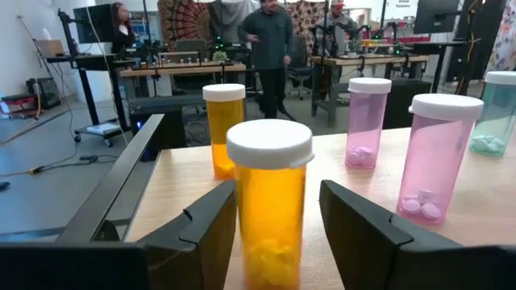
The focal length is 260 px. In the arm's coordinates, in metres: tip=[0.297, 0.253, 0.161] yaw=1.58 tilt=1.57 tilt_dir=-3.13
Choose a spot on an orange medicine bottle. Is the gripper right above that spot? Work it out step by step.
Orange medicine bottle: pixel (269, 143)
Going straight down, the gripper lands at: (282, 246)
Gap right in the picture ≈ -0.006 m
Gap up in the picture ≈ -0.022 m (as if seen from straight overhead; perspective puts the point's pixel above the landing spot)
Picture right, in the arm's axes = (cos(yaw), sin(yaw)) = (cos(1.58), sin(1.58)) = (-0.009, 1.000)
Picture up, in the arm's axes = (-sin(yaw), cos(yaw)) = (-1.000, -0.009)
Move = gap right × picture right + gap up × picture up = -0.006 × (-0.009, 1.000) + (-0.022) × (-1.000, -0.009) = (0.022, -0.006) m
Target = tip + move = (0.297, 0.253) + (0.022, -0.006) = (0.319, 0.247) m
Distance to move = √(0.022² + (-0.006)²) = 0.023 m
Lined up (within 0.02 m)? 0.023 ≥ 0.02, so no
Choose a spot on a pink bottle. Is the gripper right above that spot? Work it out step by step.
Pink bottle: pixel (369, 89)
Going straight down, the gripper lands at: (282, 246)
Gap right in the picture ≈ 0.062 m
Gap up in the picture ≈ 0.074 m
Picture right, in the arm's axes = (cos(yaw), sin(yaw)) = (cos(1.58), sin(1.58)) = (-0.009, 1.000)
Picture up, in the arm's axes = (-sin(yaw), cos(yaw)) = (-1.000, -0.009)
Move = gap right × picture right + gap up × picture up = 0.062 × (-0.009, 1.000) + 0.074 × (-1.000, -0.009) = (-0.075, 0.061) m
Target = tip + move = (0.297, 0.253) + (-0.075, 0.061) = (0.222, 0.314) m
Distance to move = √((-0.075)² + 0.061²) = 0.097 m
Lined up (within 0.02 m)? 0.097 ≥ 0.02, so no
